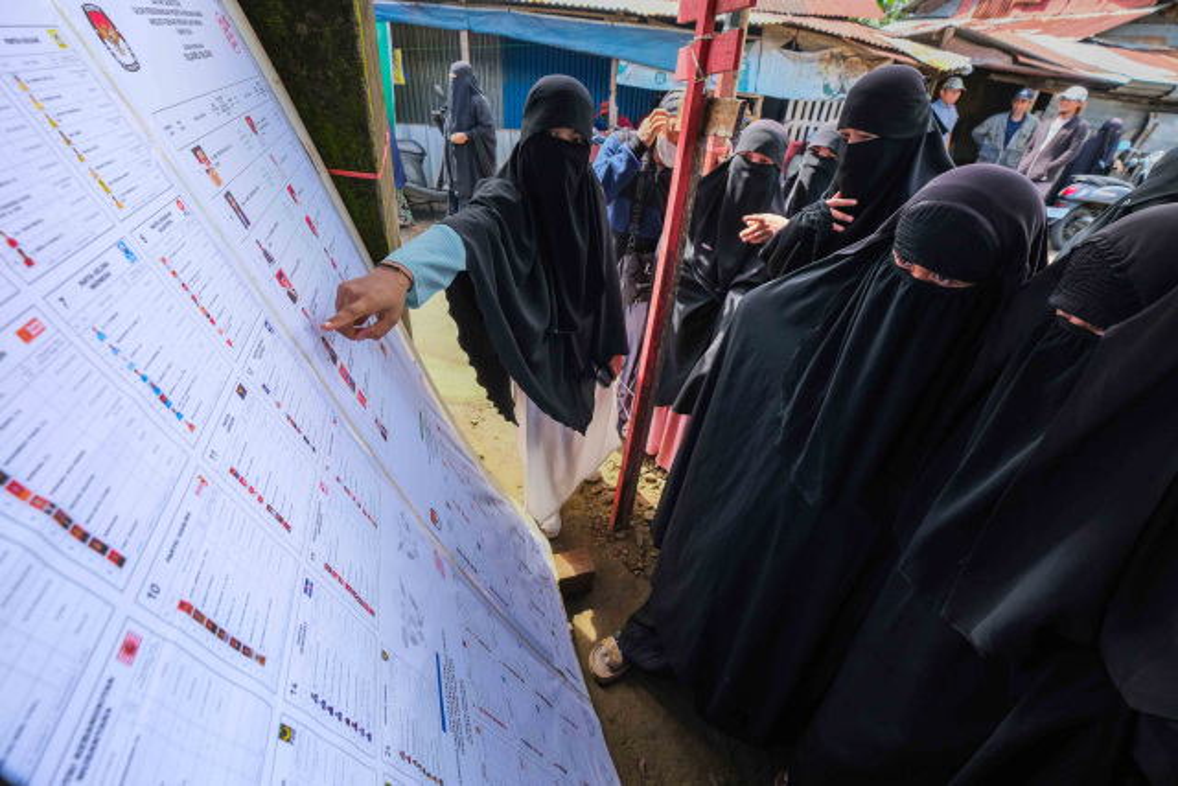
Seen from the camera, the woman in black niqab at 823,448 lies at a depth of 5.0ft.
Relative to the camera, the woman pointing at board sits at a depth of 6.0ft.
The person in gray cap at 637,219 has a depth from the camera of 9.3ft.
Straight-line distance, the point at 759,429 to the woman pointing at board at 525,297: 2.6ft.
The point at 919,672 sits 4.7ft from the camera.
